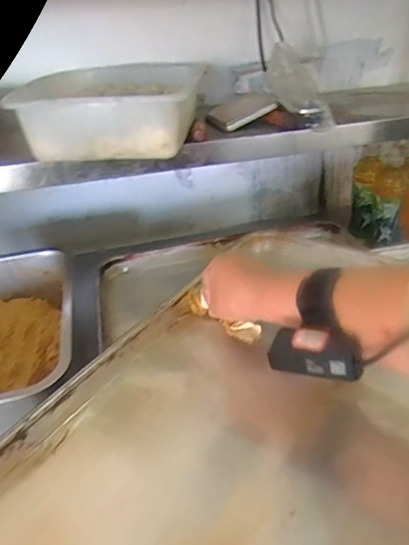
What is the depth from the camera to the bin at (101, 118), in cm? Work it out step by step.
Opposite edges: (1, 106), (196, 101)
Actual size across the view ~ 34.0 cm
Apparent size = sqrt((196 - 1)**2 + (106 - 101)**2) = 195 px
Focal length ~ 460 px
Distance from the camera = focal length * actual size / apparent size = 460 * 34.0 / 195 = 80.2 cm
